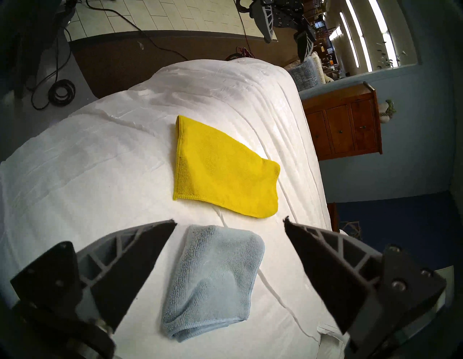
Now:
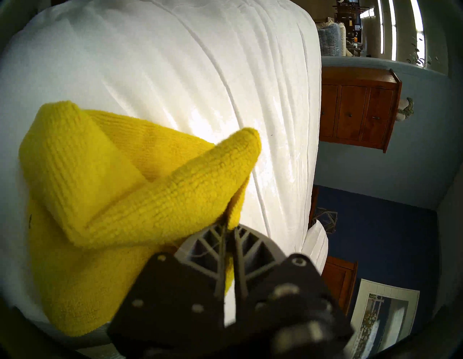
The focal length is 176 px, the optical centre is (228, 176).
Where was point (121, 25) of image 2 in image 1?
[210, 110]
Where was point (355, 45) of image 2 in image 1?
[332, 67]
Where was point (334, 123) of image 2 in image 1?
[329, 142]
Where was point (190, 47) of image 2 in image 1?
[236, 116]
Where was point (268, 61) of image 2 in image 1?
[268, 112]
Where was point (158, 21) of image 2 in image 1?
[221, 106]
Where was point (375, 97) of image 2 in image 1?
[357, 110]
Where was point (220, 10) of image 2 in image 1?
[240, 94]
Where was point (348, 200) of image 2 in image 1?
[366, 208]
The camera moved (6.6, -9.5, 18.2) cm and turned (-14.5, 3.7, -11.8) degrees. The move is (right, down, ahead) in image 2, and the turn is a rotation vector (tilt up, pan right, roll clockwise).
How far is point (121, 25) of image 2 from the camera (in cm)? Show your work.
In image 1: (210, 110)
Lens distortion: too large to triangulate
Depth by eye ≈ 11.4 cm
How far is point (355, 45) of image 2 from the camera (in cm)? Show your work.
In image 1: (332, 67)
Lens distortion: too large to triangulate
Depth by eye ≈ 492.4 cm
